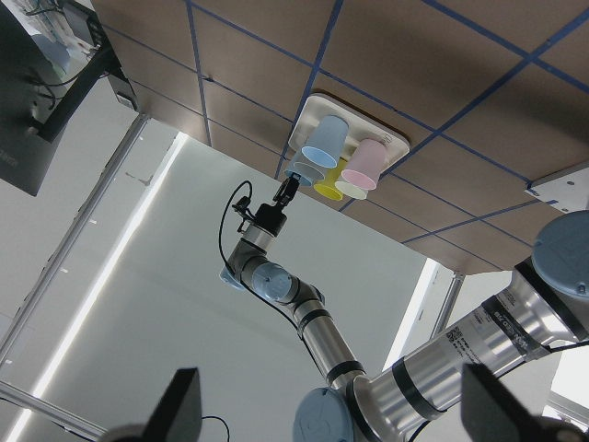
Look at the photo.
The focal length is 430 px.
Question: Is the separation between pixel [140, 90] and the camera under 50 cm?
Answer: no

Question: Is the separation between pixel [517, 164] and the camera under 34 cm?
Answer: no

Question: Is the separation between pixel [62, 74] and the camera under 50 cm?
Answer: no

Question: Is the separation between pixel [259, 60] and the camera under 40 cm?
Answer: no

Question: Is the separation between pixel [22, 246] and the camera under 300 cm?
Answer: yes

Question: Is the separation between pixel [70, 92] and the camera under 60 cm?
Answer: no

